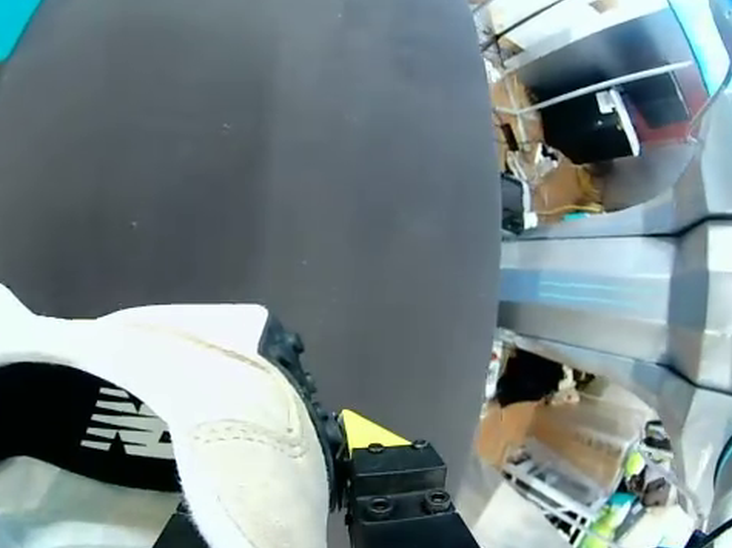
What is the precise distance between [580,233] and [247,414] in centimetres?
76.4

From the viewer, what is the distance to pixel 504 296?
725 mm

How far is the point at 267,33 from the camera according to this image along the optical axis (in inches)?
10.67

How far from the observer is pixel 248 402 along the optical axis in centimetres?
7.2

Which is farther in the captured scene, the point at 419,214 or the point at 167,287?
the point at 419,214

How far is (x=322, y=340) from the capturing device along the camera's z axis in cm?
30.6

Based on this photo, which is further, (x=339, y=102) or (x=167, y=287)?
(x=339, y=102)

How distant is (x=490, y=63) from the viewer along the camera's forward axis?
4.950ft

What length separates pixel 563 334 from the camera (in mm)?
615

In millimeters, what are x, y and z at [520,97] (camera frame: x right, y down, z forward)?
(971, -1057, 1612)

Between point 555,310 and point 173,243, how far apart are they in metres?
0.678

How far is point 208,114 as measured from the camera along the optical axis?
0.823 feet

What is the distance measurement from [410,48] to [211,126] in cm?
27.7

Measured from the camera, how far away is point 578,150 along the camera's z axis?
1708 mm

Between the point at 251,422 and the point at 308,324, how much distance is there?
23.4cm

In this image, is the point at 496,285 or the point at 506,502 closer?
the point at 496,285

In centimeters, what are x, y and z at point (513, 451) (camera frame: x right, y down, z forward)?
(98.2, 109.1, 169.4)
